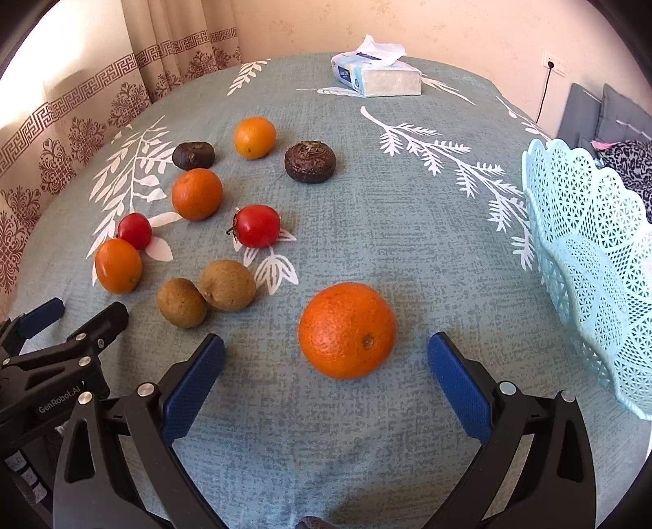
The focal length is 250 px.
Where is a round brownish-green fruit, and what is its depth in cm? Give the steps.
Pixel: (227, 285)
Endpoints: (222, 310), (233, 260)
Apparent span = sqrt((233 - 222)^2 + (310 - 260)^2) = 51 px
Real span ≈ 2.5 cm
Depth = focal length * real span / apparent span = 250 * 2.5 / 51 = 12.3 cm
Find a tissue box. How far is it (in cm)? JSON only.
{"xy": [363, 72], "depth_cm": 24.1}
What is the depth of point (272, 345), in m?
0.113
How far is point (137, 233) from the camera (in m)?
0.147
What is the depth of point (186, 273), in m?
0.142
